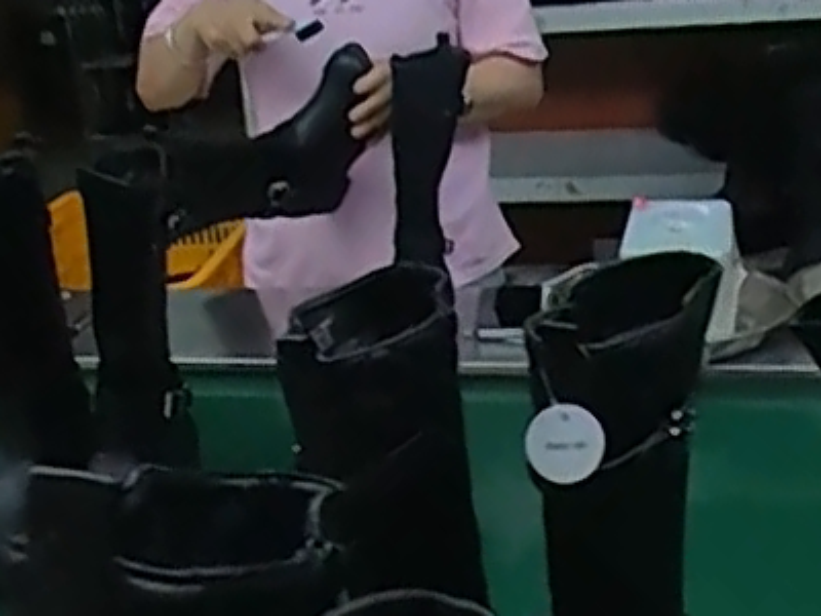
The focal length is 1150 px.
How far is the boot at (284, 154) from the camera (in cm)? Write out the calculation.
Edges: (166, 173), (371, 65)
Physical size: about 26.4 cm
Size in pixels = sqrt((371 - 166)^2 + (173 - 65)^2) = 232 px
Depth = focal length * physical size / size in pixels = 1150 * 26.4 / 232 = 130.9 cm
